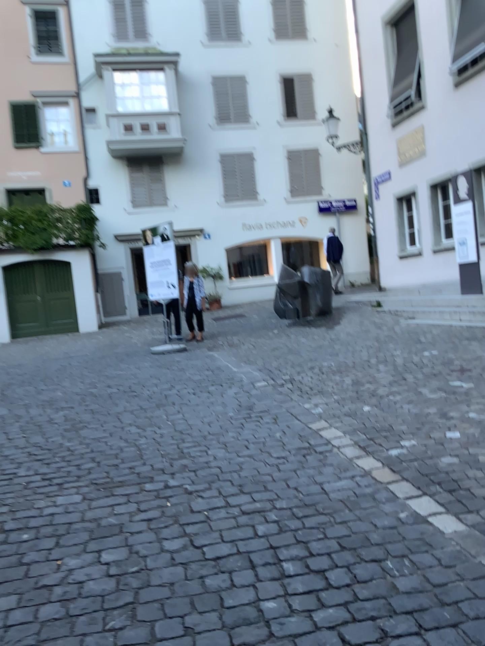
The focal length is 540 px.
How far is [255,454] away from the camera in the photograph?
11.9ft

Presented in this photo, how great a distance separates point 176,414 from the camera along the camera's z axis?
4785 millimetres

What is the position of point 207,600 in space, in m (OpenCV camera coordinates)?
(-0.13, 1.11, 2.08)

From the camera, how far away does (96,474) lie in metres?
3.48

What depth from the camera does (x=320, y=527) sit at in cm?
255

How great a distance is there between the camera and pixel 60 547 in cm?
256

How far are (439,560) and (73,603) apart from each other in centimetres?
149

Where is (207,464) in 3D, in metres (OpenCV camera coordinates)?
(-0.22, 0.97, 3.51)

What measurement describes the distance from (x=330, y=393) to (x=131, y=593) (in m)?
3.04

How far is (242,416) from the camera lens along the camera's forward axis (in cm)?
455

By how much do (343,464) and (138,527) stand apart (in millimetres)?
1296

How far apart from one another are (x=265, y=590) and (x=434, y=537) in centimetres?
81

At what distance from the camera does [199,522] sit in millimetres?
2703

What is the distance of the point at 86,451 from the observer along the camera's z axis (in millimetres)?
3953

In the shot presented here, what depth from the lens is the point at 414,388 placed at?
466 cm

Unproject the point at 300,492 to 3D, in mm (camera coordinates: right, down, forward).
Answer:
(327, 974, 2963)

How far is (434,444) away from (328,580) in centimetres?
158
